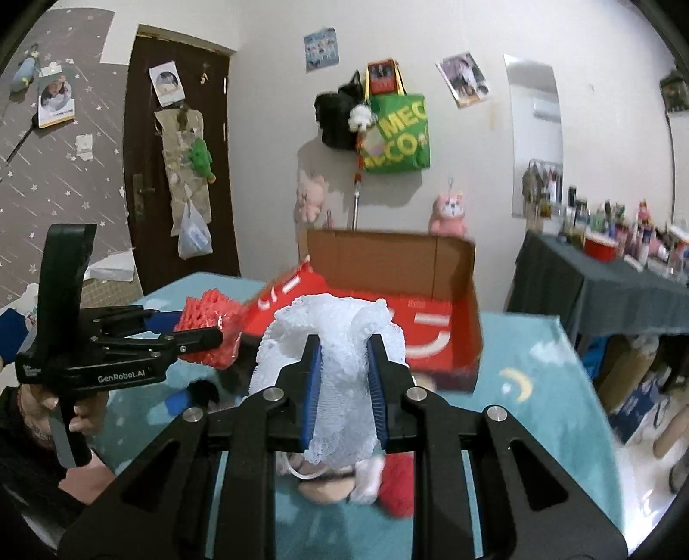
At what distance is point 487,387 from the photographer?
0.965 feet

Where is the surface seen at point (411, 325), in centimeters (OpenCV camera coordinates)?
(12.1, 8.8, 44.9)

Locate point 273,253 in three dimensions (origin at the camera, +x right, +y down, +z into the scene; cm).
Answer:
(-46.4, -14.6, 174.2)

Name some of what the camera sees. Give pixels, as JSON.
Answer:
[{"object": "white mesh bath sponge", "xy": [339, 340]}, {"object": "pink net", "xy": [206, 312]}]

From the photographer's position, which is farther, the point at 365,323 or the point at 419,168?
the point at 419,168

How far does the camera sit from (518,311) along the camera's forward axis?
3.641ft

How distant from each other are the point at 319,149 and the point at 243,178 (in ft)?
1.959

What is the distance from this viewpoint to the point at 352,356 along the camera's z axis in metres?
0.110

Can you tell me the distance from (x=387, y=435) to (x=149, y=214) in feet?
4.978

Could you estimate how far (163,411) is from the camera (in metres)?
0.256

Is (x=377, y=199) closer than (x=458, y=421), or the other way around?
(x=458, y=421)

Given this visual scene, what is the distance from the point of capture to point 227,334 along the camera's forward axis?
203mm

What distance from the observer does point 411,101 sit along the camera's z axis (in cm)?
96.8

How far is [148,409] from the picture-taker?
0.255m

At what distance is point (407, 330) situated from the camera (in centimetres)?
43.7

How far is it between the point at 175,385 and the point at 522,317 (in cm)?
62.6

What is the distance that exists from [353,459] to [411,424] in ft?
0.249

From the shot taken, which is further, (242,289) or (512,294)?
(512,294)
